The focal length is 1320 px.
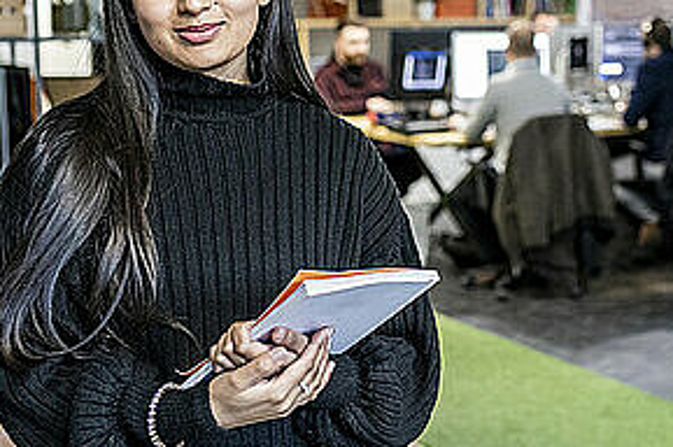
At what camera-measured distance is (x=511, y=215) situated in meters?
6.33

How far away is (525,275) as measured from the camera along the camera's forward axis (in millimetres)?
6832

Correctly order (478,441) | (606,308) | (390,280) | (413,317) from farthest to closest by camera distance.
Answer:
(606,308), (478,441), (413,317), (390,280)

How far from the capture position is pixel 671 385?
4.99 metres

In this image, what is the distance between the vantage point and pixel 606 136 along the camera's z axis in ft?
24.1

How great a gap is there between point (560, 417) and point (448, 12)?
563cm

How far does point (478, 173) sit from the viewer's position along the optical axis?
6.66 metres

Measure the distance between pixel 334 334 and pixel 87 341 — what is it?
27 centimetres

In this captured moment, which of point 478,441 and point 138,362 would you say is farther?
point 478,441

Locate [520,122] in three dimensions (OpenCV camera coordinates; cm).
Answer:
(92, -50, 652)

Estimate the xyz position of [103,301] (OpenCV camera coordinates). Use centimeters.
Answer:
(-25, 8, 145)

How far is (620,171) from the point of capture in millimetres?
8532

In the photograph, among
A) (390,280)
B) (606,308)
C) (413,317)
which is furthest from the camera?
(606,308)

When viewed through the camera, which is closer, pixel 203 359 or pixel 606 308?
pixel 203 359

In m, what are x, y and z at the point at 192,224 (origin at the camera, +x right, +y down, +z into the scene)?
(-0.16, 0.00, 1.48)

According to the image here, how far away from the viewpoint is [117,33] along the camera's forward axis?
1491 mm

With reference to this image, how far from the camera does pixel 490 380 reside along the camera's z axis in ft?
16.9

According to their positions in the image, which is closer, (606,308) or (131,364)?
(131,364)

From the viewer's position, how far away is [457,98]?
7.83 m

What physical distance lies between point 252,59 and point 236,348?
40 centimetres

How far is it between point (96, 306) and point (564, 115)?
4973 mm

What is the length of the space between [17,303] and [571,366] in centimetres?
410

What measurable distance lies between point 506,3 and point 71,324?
8.91 meters
